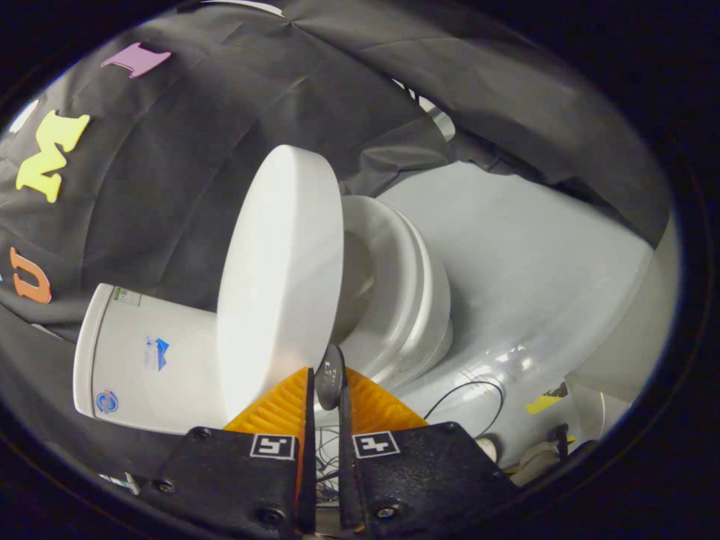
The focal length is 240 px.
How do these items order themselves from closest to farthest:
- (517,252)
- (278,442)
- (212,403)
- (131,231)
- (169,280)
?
(278,442)
(212,403)
(517,252)
(131,231)
(169,280)

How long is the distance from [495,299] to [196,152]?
3.282 ft

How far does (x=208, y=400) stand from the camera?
339 millimetres

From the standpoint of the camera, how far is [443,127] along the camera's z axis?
2.457 ft

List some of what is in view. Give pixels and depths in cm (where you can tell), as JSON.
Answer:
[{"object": "tank", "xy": [137, 361], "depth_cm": 27.3}, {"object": "white toilet lid", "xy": [280, 277]}, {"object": "thin black cable", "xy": [475, 382]}, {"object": "pale floor", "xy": [535, 263]}]

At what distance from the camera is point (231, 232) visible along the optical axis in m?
0.874

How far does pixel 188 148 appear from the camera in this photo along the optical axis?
552 mm

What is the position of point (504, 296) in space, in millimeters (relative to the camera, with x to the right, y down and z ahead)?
(317, 63, 454)

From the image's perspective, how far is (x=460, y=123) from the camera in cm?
47.4

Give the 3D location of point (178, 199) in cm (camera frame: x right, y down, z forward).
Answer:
(-64.4, -30.1, 65.5)

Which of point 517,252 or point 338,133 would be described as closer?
point 517,252

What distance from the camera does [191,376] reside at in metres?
0.355

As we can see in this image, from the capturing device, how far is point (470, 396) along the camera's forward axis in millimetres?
393

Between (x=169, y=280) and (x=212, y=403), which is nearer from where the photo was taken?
(x=212, y=403)

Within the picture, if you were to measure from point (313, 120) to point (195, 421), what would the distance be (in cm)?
104.1

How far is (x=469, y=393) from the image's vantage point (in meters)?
0.399

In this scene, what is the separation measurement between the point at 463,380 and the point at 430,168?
747 mm

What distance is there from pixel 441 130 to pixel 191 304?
1.453 m
